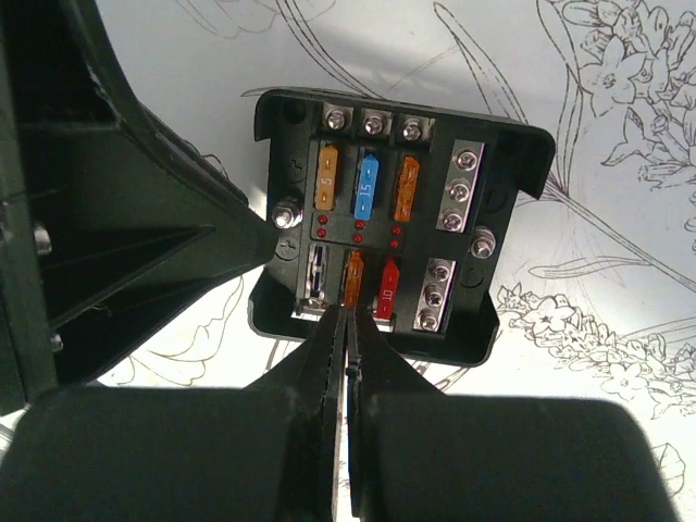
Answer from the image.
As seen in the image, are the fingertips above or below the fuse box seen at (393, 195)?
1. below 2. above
1
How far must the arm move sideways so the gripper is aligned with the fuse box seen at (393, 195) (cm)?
right by 1.9 cm
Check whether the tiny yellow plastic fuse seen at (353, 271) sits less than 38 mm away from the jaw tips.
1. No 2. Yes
2
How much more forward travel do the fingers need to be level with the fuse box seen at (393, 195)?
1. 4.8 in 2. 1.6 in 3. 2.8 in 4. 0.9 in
4
